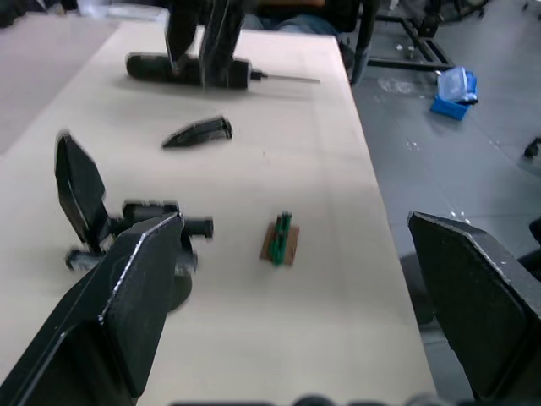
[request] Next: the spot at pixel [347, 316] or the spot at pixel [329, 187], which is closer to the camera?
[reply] the spot at pixel [347, 316]
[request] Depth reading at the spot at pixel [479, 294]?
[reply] 0.069m
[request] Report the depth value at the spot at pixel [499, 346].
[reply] 0.064m
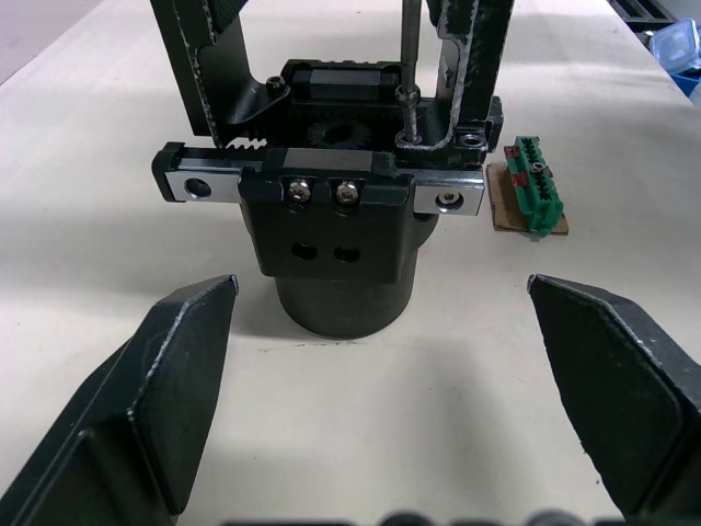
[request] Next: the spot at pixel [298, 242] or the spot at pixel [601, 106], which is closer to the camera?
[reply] the spot at pixel [298, 242]
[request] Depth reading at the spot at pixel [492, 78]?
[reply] 0.082m
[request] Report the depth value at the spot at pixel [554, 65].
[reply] 0.250m
